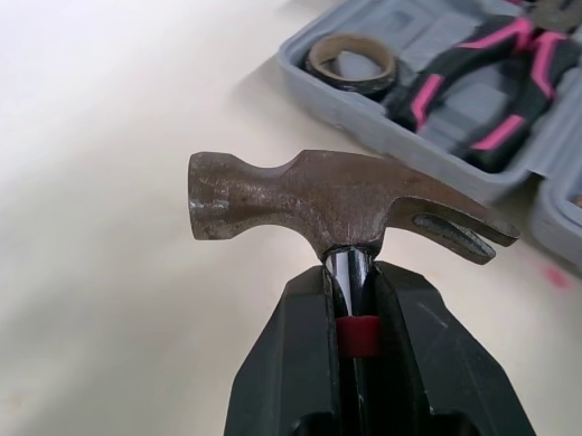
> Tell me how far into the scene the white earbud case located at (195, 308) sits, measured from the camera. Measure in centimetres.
I can't answer that: there isn't a white earbud case in the photo.
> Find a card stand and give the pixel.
I can't spot any card stand.
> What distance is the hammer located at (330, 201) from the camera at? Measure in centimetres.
Judging by eye, the hammer located at (330, 201) is 10.0 centimeters from the camera.
